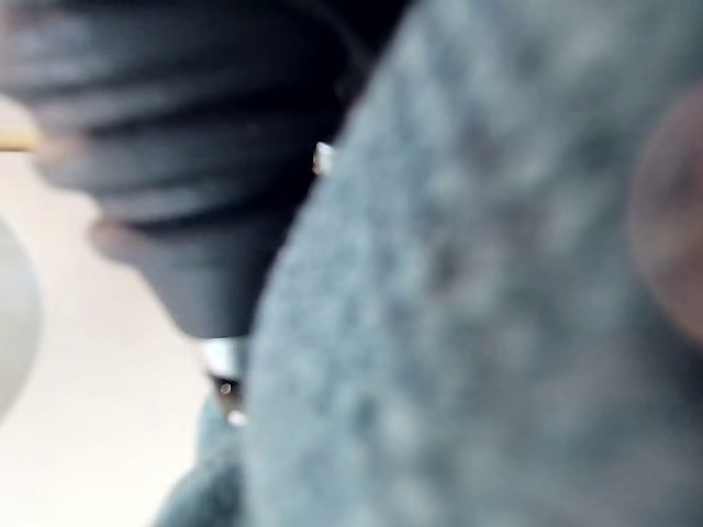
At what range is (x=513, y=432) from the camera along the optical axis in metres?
0.032

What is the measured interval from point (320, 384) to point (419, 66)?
7.0 centimetres

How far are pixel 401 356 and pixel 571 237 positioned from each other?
0.022 metres

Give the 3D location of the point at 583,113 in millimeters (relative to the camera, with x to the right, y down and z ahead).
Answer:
(26, -18, 36)

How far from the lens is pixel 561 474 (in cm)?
2.9

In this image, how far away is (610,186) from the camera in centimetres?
3.3

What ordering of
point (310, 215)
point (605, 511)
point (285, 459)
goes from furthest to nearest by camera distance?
point (310, 215)
point (285, 459)
point (605, 511)

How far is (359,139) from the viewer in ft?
0.272

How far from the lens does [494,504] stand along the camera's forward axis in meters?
0.032

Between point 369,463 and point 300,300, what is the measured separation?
0.029m

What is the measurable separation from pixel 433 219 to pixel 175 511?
3.32 inches

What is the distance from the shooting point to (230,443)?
0.094 metres

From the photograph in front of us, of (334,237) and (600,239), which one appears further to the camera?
(334,237)

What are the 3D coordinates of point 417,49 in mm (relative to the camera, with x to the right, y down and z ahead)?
(17, -51, 76)

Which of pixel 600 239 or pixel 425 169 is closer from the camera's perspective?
pixel 600 239

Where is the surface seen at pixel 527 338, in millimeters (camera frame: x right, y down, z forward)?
(19, 7, 35)

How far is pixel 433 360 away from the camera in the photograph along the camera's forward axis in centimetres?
3.9

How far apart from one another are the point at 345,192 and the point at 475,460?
6.1 centimetres

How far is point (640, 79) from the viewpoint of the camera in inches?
1.32

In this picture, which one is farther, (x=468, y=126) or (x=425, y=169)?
(x=425, y=169)

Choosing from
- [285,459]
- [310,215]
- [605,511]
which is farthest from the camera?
[310,215]

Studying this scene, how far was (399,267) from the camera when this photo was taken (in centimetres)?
4.6

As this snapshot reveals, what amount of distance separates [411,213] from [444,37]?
38mm
